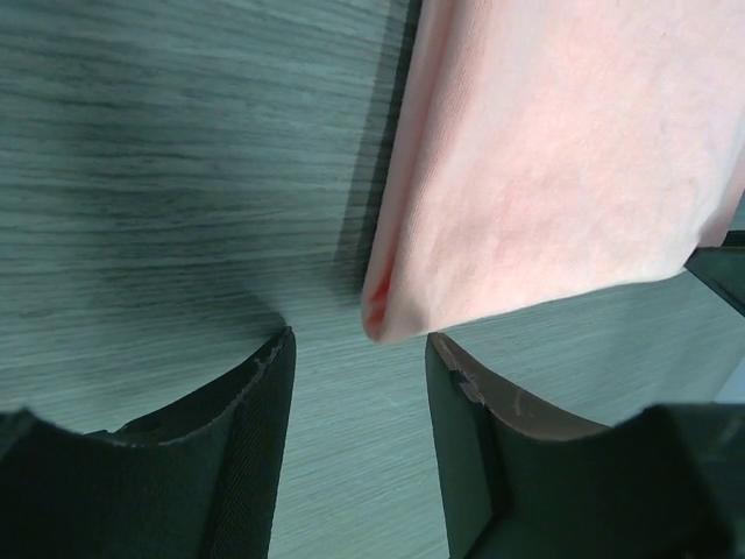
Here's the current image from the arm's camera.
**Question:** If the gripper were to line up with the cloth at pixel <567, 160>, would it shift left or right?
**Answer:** Right, I think.

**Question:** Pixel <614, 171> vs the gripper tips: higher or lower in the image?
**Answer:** In the image, pixel <614, 171> appears higher than the gripper tips.

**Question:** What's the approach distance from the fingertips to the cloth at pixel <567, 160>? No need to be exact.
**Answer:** Approximately 6 centimetres.

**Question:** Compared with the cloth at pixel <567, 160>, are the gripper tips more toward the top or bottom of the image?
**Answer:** The gripper tips are closer to the bottom edge than the cloth at pixel <567, 160>.

